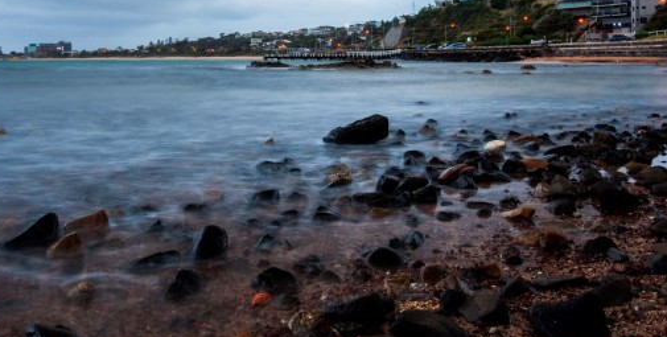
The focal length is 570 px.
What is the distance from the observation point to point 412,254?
4.39 m

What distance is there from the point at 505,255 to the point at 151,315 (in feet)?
8.25

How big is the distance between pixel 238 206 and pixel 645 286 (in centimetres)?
378

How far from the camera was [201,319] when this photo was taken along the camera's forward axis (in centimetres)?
335

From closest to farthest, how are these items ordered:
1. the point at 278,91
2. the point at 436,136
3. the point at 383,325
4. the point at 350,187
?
the point at 383,325
the point at 350,187
the point at 436,136
the point at 278,91

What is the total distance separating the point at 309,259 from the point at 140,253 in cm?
139

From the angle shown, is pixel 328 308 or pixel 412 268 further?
pixel 412 268

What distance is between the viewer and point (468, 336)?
2937mm

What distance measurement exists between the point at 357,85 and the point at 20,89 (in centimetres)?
2100

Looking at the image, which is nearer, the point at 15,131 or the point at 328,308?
the point at 328,308

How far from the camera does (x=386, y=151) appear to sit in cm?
946

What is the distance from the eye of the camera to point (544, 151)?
8.97 metres

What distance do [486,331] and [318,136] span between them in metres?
8.92

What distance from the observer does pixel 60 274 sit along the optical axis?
13.4 feet

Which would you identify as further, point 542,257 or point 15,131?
point 15,131

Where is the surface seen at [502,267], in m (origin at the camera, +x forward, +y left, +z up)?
(4.08, -1.18, -0.69)

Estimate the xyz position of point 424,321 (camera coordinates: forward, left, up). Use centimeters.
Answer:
(287, -44, -75)

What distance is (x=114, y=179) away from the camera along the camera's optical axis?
7.63 metres

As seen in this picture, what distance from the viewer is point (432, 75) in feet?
143

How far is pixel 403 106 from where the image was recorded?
19.2m

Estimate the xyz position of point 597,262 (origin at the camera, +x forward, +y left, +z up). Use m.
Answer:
(4.08, -1.83, -0.65)

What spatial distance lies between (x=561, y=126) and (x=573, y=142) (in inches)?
122

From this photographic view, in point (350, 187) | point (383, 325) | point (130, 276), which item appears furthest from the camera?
point (350, 187)
